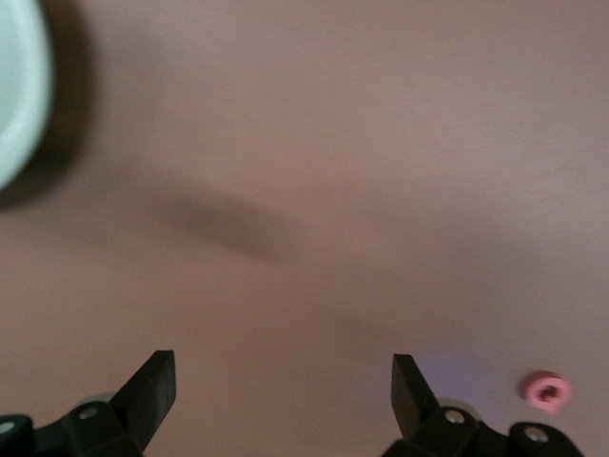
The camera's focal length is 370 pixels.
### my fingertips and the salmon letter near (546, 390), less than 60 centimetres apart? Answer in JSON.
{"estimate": true}

